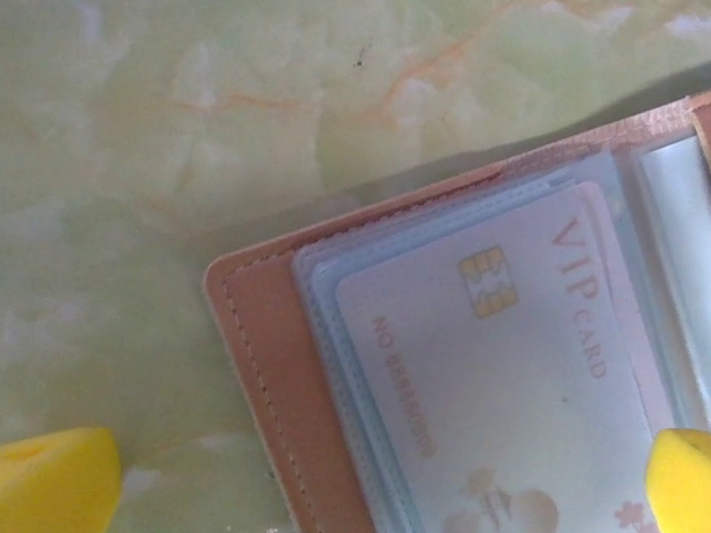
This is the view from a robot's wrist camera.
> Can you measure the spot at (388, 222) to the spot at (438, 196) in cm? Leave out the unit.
1.2
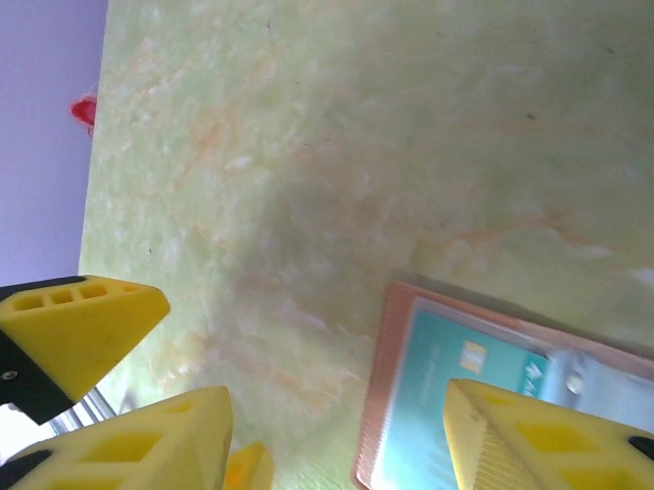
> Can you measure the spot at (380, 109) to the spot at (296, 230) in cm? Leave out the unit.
8.2
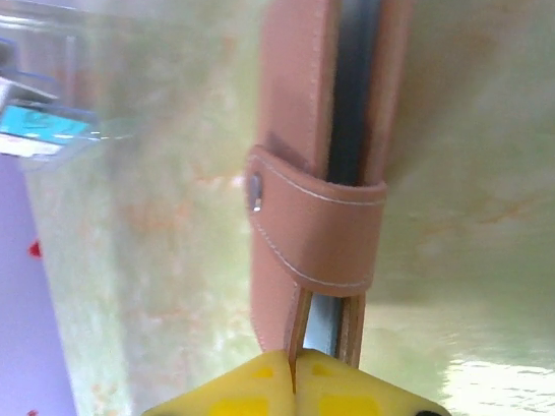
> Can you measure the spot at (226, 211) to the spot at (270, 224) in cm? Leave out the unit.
11.0
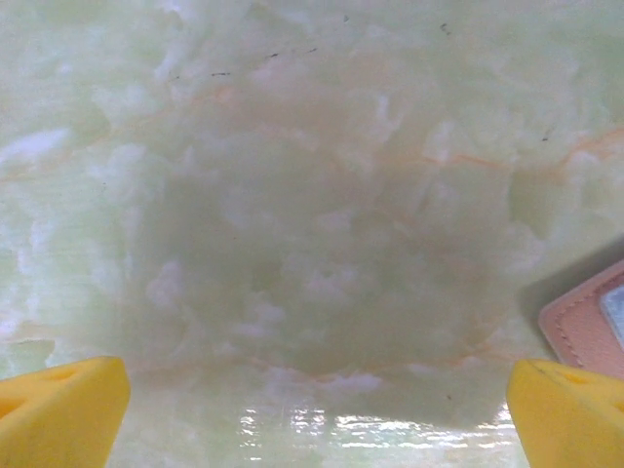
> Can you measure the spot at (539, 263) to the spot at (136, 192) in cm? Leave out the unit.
12.2
